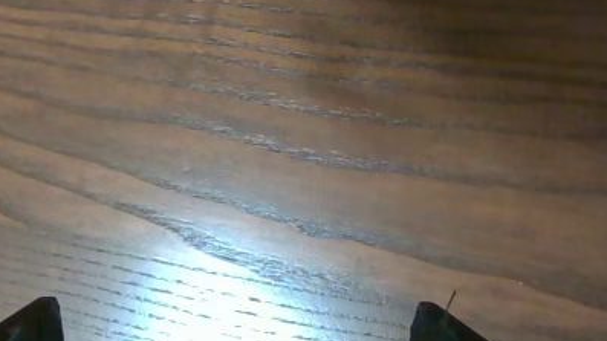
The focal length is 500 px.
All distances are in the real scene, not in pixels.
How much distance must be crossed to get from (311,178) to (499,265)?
0.069 m

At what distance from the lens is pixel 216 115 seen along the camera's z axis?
0.181m

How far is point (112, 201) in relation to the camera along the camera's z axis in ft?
0.626

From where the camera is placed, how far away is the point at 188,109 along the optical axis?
0.182 m

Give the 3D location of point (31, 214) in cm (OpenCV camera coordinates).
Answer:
(-11.5, 1.9, 19.6)

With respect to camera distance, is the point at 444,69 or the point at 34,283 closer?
the point at 444,69

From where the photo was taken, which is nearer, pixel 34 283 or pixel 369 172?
pixel 369 172

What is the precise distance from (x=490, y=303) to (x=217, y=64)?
12.6 centimetres

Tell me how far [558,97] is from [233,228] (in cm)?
11.7

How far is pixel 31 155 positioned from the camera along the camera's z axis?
19.3 centimetres

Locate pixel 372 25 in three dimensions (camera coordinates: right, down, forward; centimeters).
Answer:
(2.3, -4.9, 17.1)

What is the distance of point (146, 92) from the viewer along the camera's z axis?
183mm

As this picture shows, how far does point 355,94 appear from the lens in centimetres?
17.4

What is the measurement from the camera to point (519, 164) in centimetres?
17.2

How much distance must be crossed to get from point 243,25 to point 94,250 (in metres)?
0.108

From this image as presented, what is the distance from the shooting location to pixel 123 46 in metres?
0.182

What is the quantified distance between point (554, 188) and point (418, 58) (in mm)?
60

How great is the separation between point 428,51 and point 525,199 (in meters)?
0.058

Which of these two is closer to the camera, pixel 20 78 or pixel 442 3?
pixel 442 3

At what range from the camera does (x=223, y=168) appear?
7.23 inches

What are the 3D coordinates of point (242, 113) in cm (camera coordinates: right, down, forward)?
(-2.3, -2.1, 18.0)
